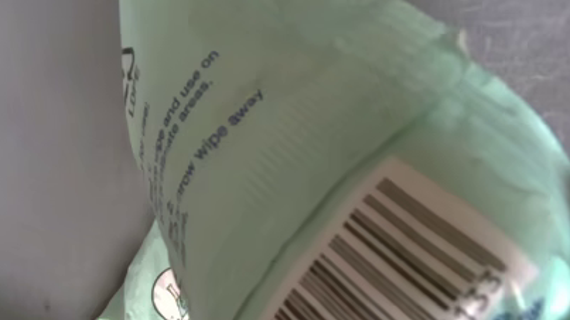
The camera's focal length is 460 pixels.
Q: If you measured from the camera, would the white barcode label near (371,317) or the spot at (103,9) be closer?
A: The white barcode label near (371,317).
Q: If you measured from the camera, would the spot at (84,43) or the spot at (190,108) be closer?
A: The spot at (190,108).
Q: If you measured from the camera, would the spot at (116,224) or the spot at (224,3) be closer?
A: The spot at (224,3).
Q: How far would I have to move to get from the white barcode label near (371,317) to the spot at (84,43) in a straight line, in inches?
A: 3.3 inches.
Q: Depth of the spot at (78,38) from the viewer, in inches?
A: 4.0 inches.
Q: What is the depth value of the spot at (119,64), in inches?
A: 3.9 inches.
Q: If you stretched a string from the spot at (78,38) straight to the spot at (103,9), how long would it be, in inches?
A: 0.4 inches.
